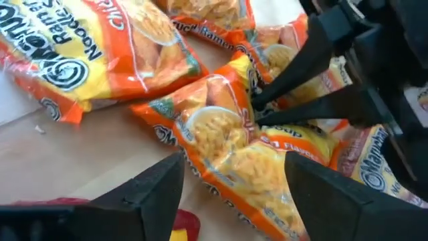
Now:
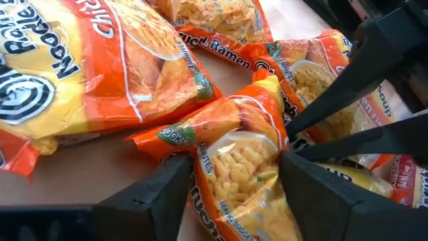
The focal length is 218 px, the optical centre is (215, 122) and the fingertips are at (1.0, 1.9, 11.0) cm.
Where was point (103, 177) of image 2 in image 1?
[119, 132]
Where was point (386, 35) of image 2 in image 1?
[324, 26]
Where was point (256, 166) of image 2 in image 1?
[224, 130]
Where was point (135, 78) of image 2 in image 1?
[141, 60]
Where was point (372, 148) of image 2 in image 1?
[315, 113]
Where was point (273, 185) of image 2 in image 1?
[238, 140]
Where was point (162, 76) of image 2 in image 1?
[160, 58]
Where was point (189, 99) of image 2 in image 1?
[182, 75]
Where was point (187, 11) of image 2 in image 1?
[180, 3]
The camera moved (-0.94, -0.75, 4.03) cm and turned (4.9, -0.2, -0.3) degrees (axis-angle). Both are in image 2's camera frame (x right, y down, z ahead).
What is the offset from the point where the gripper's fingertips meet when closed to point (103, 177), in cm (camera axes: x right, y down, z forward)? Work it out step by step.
Same point in image 1: (119, 132)
Lens distortion: small
With the camera's turn undone = (119, 132) rotated by (-4.9, 0.2, 0.3) degrees = (119, 150)
Shift in y = 150 - 177 = -27 px
Pixels from centre = 150 - 122 = 28 px
Depth = (focal length × move down - pixels from centre × move ahead) / shift = (218 × (-0.75) - 28 × 4.03) / (-27) = (-163.5 - 112.84) / (-27) = -276.34 / (-27) = 10.2 cm
Right of the camera = (x - centre x) × depth / focal length = (103 - 215) × 10.2 / 218 = -5.2 cm
Down from the camera = (y - centre y) × depth / focal length = (177 - 122) × 10.2 / 218 = 2.6 cm
From the fingertips = (right, down, depth) - fingertips = (-5.2, 2.6, 10.2) - (1.0, 1.9, 11.0) = (-6.2, 0.7, -0.8) cm
Between the fingers? no
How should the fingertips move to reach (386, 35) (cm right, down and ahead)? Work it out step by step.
Same point in image 1: (324, 26)
Lens distortion: small
With the camera's turn undone = (324, 26) rotated by (-4.9, 0.2, 0.3) degrees = (322, 48)
Shift in x = 322 - 386 = -64 px
Pixels from centre = 322 - 215 = 107 px
Depth = (focal length × move right - pixels from centre × move ahead) / shift = (218 × (-0.94) - 107 × 4.03) / (-64) = (-204.92 - 431.21) / (-64) = -636.13 / (-64) = 9.9 cm
Right of the camera ≈ 7.9 cm
Down from the camera ≈ -4.1 cm
From the fingertips = (right, down, depth) - fingertips = (7.9, -4.1, 9.9) - (1.0, 1.9, 11.0) = (6.9, -6.0, -1.1) cm
Between the fingers? no
